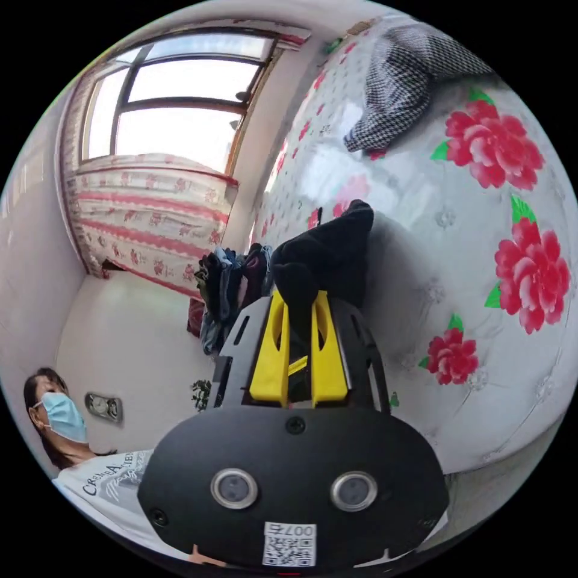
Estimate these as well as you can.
What depth does the camera see the spot at pixel <331, 192> at? Measure in meters. Tell me briefly.
0.412 m.
Range to the spot at pixel <380, 203>? Measure in meters. Tell me briefly.
Maybe 0.262 m.
Which object has the greater depth, the spot at pixel <397, 297> or the spot at pixel <340, 429>? Tell me briefly.
The spot at pixel <397, 297> sits farther back.
How far is the spot at pixel <335, 192> to the spot at pixel <292, 206>? Measure in meters. Tell me briefly.
That's roughly 0.304 m.
Along the viewing direction, how far away is the spot at pixel <292, 206>? Measure in meters. Tell me briefly.
Maybe 0.660 m.
